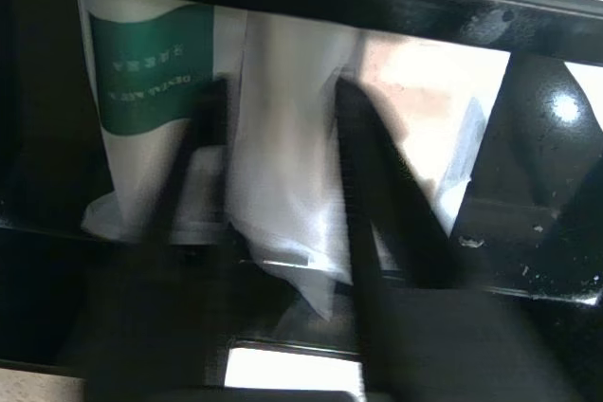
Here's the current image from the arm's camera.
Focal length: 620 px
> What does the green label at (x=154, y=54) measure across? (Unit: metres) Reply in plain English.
0.02m or so.
